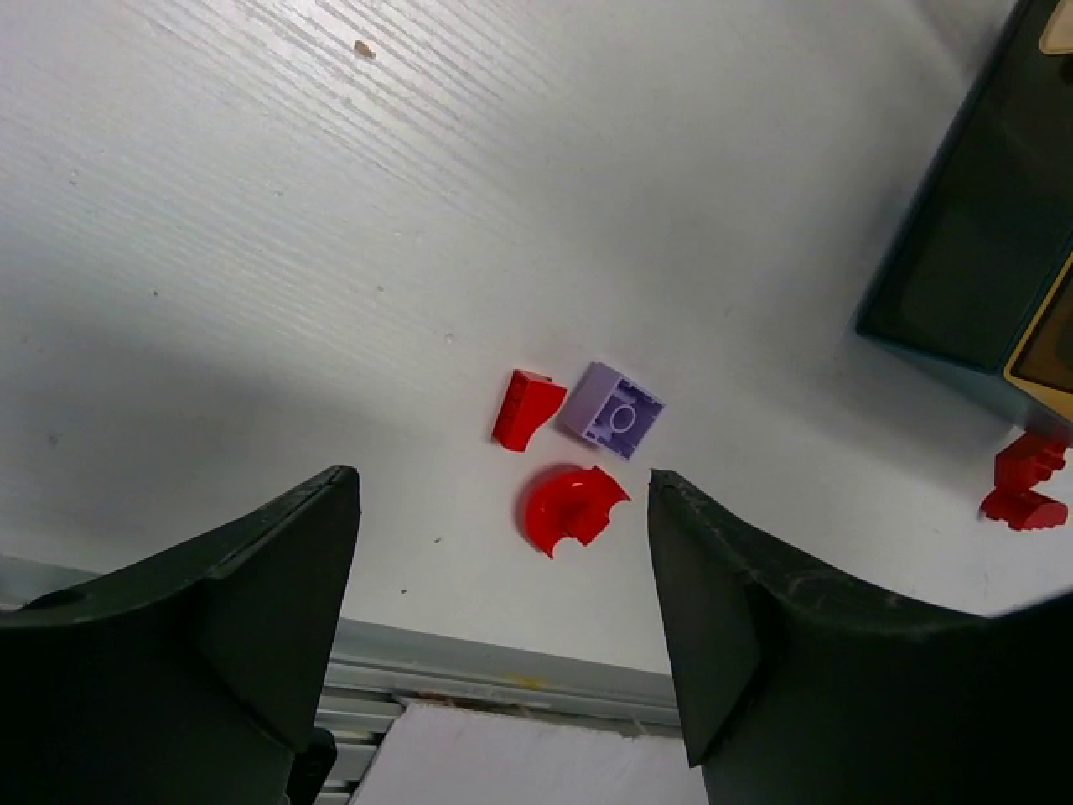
Tell me how wide the red lego near <533, 398> is.
Answer:
Somewhere near 2 centimeters.
Tell me the actual length of the red lego near <533, 398>.
Answer:
I'd guess 3 centimeters.
Work out how far the red lego near <533, 398> is from the camera's viewpoint.
Answer:
That's 28 centimeters.
